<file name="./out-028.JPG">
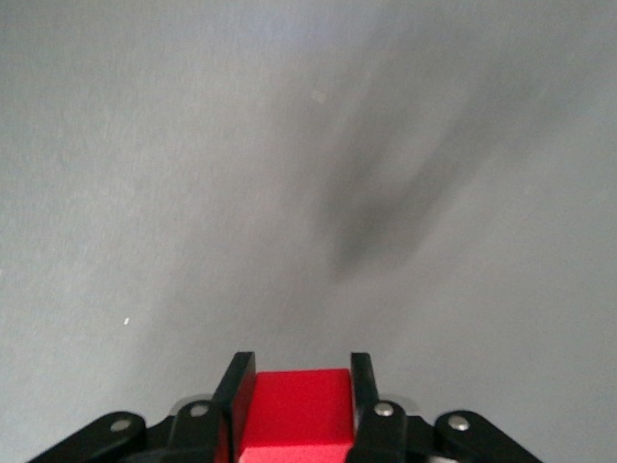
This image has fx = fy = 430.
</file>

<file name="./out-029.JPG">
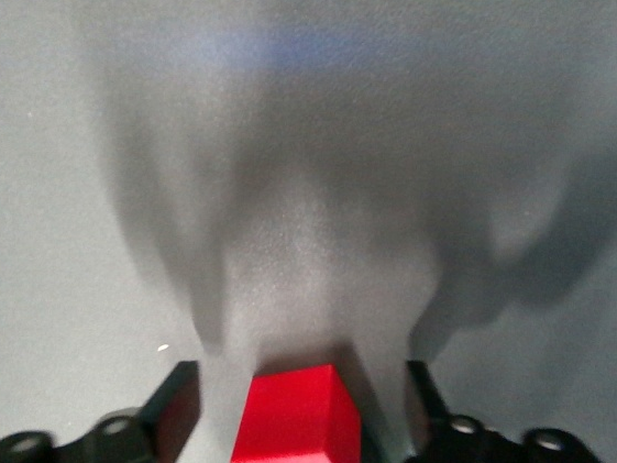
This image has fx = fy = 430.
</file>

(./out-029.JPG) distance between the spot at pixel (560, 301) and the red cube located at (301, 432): 3.7 in
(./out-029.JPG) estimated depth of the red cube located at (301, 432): 5.3 in
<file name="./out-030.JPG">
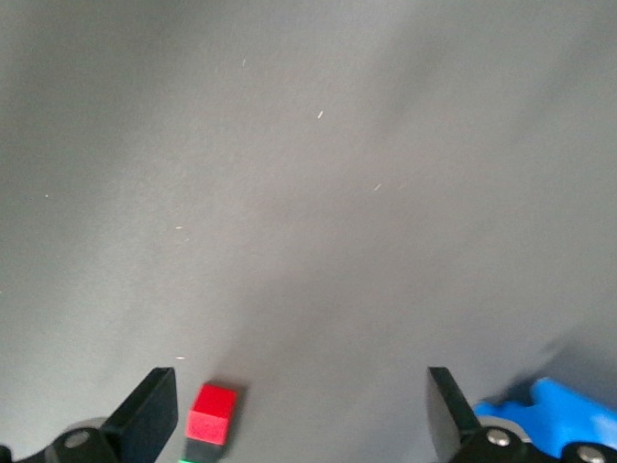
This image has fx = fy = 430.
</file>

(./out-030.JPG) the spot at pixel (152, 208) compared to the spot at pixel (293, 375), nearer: the spot at pixel (152, 208)
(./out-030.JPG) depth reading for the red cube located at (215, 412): 14.8 in
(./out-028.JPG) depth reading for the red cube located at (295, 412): 5.2 in
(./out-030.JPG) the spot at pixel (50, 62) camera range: 11.6 in
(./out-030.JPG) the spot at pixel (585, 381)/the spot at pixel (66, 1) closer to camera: the spot at pixel (66, 1)
